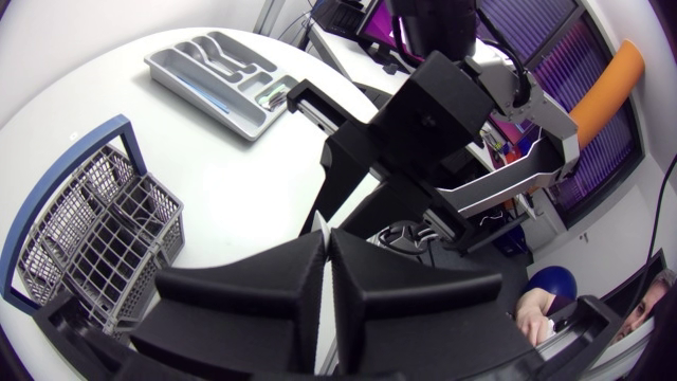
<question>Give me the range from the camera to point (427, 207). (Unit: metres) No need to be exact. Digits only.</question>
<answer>0.14</answer>
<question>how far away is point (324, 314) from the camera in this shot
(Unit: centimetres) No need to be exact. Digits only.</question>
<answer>34</answer>
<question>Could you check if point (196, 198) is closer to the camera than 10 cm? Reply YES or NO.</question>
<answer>NO</answer>
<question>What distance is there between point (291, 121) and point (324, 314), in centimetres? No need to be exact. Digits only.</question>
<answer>44</answer>
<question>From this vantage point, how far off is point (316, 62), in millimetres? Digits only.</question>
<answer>848</answer>
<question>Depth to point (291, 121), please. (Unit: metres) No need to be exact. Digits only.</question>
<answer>0.58</answer>
